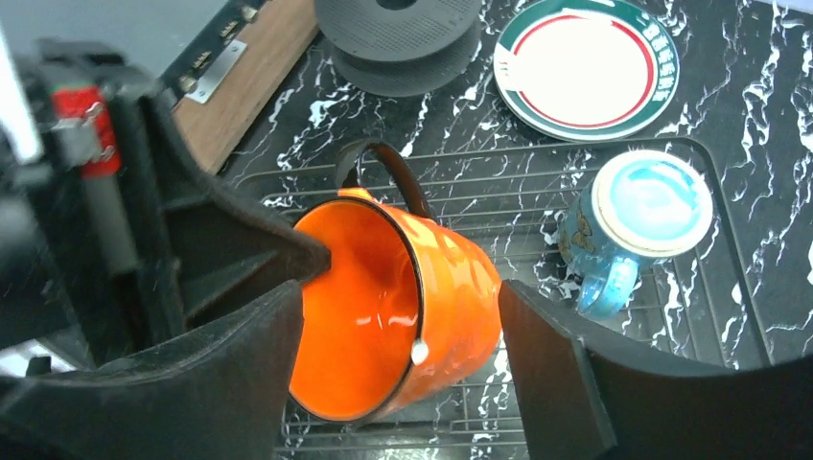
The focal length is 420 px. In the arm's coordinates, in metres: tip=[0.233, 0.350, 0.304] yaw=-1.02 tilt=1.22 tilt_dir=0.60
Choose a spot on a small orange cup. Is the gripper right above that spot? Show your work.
Small orange cup: at (403, 297)
Spot straight below the gripper: (407, 311)
Gap right in the picture ≈ -0.002 m
Gap up in the picture ≈ 0.007 m
Picture right, in the arm's axes = (cos(yaw), sin(yaw)) = (cos(-1.02), sin(-1.02)) = (0.523, -0.852)
Picture up, in the arm's axes = (-sin(yaw), cos(yaw)) = (0.852, 0.523)
Move = gap right × picture right + gap up × picture up = -0.002 × (0.523, -0.852) + 0.007 × (0.852, 0.523) = (0.005, 0.005) m
New position = tip + move = (0.233, 0.350) + (0.005, 0.005) = (0.238, 0.355) m
Distance to move = √(0.005² + 0.005²) = 0.007 m
Lined up (within 0.02 m)? 0.007 < 0.02, so yes
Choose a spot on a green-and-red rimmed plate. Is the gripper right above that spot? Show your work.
Green-and-red rimmed plate: at (586, 67)
Spot straight below the gripper: (407, 311)
Gap right in the picture ≈ 0.190 m
Gap up in the picture ≈ 0.306 m
Picture right, in the arm's axes = (cos(yaw), sin(yaw)) = (cos(-1.02), sin(-1.02)) = (0.523, -0.852)
Picture up, in the arm's axes = (-sin(yaw), cos(yaw)) = (0.852, 0.523)
Move = gap right × picture right + gap up × picture up = 0.190 × (0.523, -0.852) + 0.306 × (0.852, 0.523) = (0.360, -0.002) m
New position = tip + move = (0.233, 0.350) + (0.360, -0.002) = (0.593, 0.348) m
Distance to move = √(0.360² + (-0.002)²) = 0.360 m
Lined up (within 0.02 m)? 0.360 ≥ 0.02, so no
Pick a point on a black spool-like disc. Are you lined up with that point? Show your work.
Black spool-like disc: at (398, 34)
Spot straight below the gripper: (407, 311)
Gap right in the picture ≈ -0.023 m
Gap up in the picture ≈ 0.327 m
Picture right, in the arm's axes = (cos(yaw), sin(yaw)) = (cos(-1.02), sin(-1.02)) = (0.523, -0.852)
Picture up, in the arm's axes = (-sin(yaw), cos(yaw)) = (0.852, 0.523)
Move = gap right × picture right + gap up × picture up = -0.023 × (0.523, -0.852) + 0.327 × (0.852, 0.523) = (0.267, 0.191) m
New position = tip + move = (0.233, 0.350) + (0.267, 0.191) = (0.500, 0.541) m
Distance to move = √(0.267² + 0.191²) = 0.328 m
Lined up (within 0.02 m)? 0.328 ≥ 0.02, so no
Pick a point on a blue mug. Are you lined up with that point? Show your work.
Blue mug: at (633, 220)
Spot straight below the gripper: (407, 311)
Gap right in the picture ≈ 0.153 m
Gap up in the picture ≈ 0.071 m
Picture right, in the arm's axes = (cos(yaw), sin(yaw)) = (cos(-1.02), sin(-1.02)) = (0.523, -0.852)
Picture up, in the arm's axes = (-sin(yaw), cos(yaw)) = (0.852, 0.523)
Move = gap right × picture right + gap up × picture up = 0.153 × (0.523, -0.852) + 0.071 × (0.852, 0.523) = (0.141, -0.093) m
New position = tip + move = (0.233, 0.350) + (0.141, -0.093) = (0.374, 0.257) m
Distance to move = √(0.141² + (-0.093)²) = 0.169 m
Lined up (within 0.02 m)? 0.169 ≥ 0.02, so no
